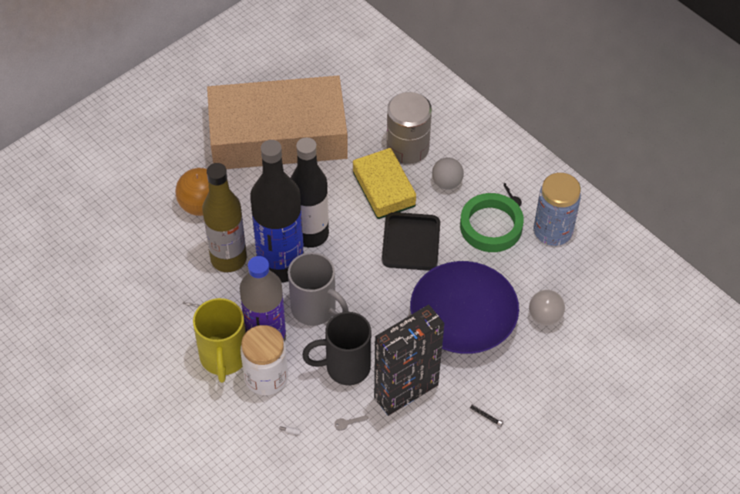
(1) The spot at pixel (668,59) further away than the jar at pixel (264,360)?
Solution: yes
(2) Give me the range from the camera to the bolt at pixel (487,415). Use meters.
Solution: about 2.12m
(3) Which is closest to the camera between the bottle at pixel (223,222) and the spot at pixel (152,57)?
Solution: the bottle at pixel (223,222)
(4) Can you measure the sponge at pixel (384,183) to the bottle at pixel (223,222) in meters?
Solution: about 0.31m
